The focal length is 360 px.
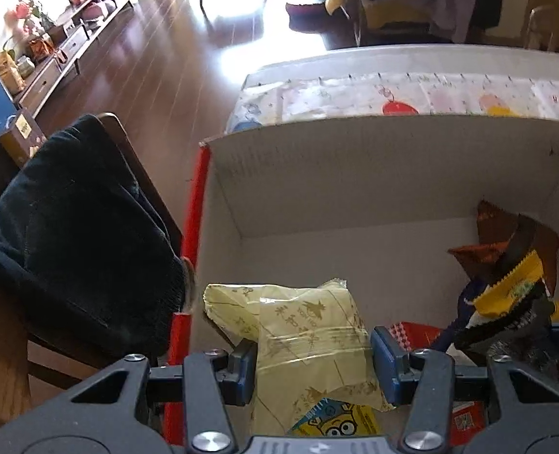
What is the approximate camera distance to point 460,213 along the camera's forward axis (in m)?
0.274

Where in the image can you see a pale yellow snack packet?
(308, 337)

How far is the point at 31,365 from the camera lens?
327 millimetres

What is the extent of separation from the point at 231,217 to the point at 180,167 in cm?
132.5

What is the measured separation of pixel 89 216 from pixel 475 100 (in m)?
0.500

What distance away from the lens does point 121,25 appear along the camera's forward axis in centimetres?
293.8

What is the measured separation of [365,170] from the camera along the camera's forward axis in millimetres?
244

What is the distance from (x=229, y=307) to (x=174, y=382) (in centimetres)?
3.5

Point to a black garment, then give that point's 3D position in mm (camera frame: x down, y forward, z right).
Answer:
(76, 240), at (13, 401, -253)

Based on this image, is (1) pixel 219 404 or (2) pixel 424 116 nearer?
(1) pixel 219 404

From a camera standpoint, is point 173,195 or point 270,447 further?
point 173,195

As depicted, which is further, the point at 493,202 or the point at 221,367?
the point at 493,202

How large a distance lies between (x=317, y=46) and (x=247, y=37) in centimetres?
53.8

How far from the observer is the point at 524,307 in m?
0.138

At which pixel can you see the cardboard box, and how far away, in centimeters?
[370, 167], 24.1 centimeters

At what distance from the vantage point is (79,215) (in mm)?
412

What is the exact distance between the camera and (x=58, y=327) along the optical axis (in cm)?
36.0

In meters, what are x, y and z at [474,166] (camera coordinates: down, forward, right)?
(-0.046, 0.233, 0.139)

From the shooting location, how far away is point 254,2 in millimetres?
2614

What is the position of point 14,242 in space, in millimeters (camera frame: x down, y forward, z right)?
(11, 326, -297)
